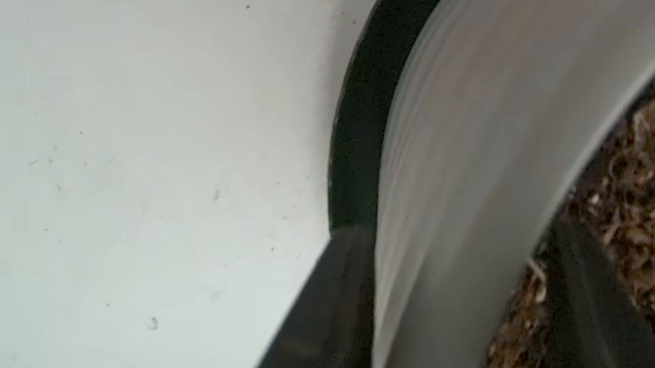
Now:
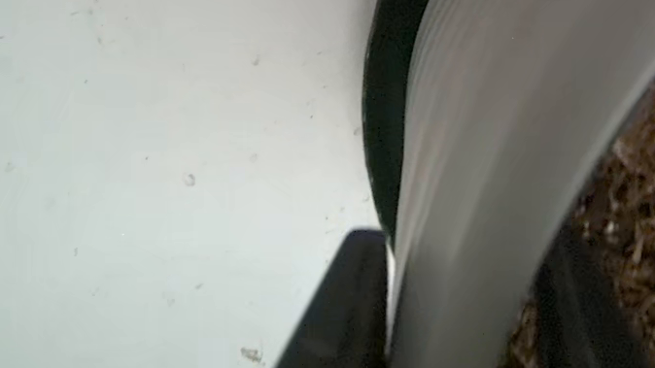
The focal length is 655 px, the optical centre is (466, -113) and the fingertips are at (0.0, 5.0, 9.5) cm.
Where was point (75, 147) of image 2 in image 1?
[35, 298]
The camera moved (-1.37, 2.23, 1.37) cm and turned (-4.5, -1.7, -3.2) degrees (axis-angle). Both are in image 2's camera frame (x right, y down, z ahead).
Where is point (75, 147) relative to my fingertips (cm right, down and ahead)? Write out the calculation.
In image 1: (35, 298)
Lens distortion: small, but non-square pixels can throw off triangulation
Estimated depth ≈ 22.3 cm
Right of the camera ≈ -13.3 cm
Down from the camera ≈ 8.3 cm
From the fingertips = (right, down, depth) − fingertips = (-13.3, 8.3, 22.3) − (0.0, 5.0, 9.5) = (-13.3, 3.3, 12.8) cm
Is that point where the fingertips would close? no
